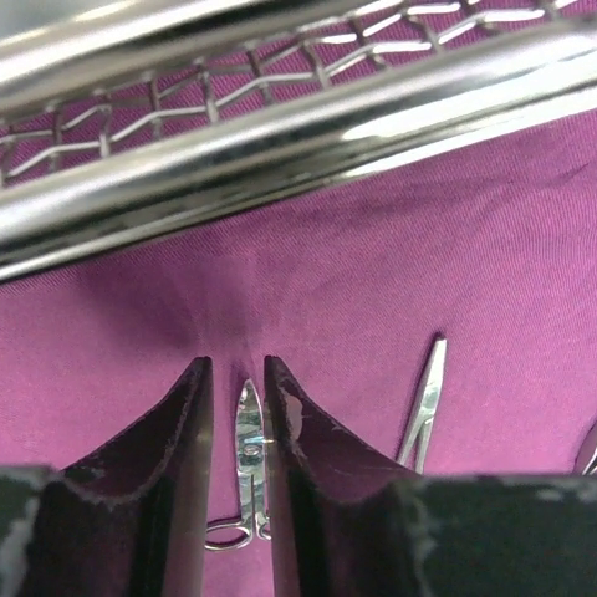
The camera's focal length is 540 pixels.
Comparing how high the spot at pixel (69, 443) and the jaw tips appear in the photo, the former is lower.
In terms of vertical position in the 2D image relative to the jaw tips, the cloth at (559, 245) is further up.
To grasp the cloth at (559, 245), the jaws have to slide right.
